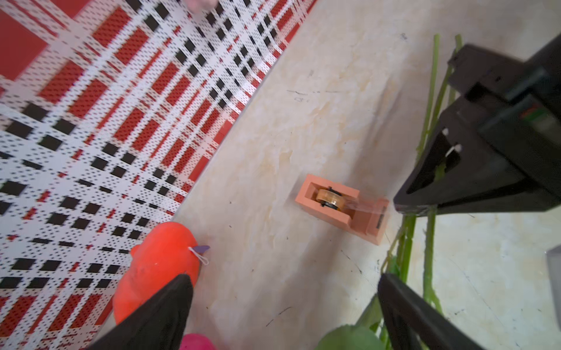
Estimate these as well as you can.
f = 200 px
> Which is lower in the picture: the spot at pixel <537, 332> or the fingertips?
the spot at pixel <537, 332>
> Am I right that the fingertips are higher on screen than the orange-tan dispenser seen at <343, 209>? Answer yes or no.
no
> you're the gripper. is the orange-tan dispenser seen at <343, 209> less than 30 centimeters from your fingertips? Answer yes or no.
yes
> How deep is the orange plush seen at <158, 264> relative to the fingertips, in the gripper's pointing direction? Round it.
approximately 0.15 meters
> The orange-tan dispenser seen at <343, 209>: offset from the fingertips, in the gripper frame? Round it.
0.08 meters to the right, 0.07 meters down, 0.15 meters forward
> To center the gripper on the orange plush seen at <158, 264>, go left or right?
left
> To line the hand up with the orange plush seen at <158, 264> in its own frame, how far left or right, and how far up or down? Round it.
0.19 meters to the left, 0.16 meters down
